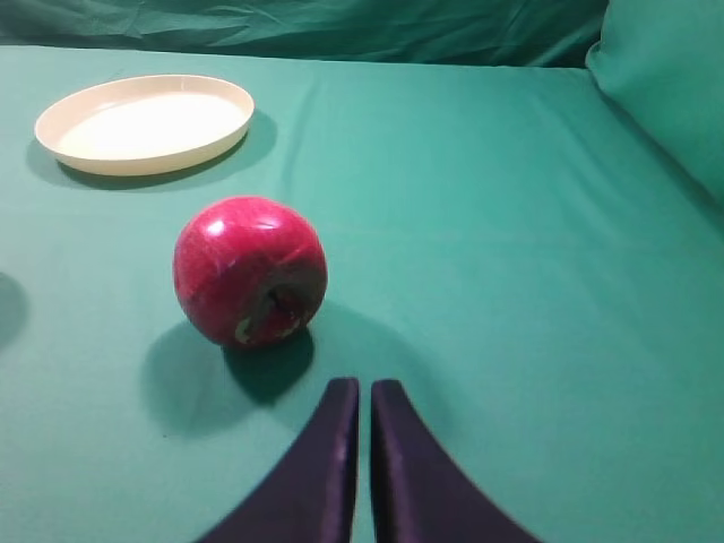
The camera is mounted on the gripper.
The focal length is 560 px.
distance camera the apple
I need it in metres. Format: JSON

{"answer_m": 0.261}

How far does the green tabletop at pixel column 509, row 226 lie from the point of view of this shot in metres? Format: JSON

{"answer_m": 0.404}

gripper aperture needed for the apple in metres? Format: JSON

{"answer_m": 0.077}

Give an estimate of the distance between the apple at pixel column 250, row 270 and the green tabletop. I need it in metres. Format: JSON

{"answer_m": 0.216}

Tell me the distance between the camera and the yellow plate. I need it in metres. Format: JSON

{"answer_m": 0.534}

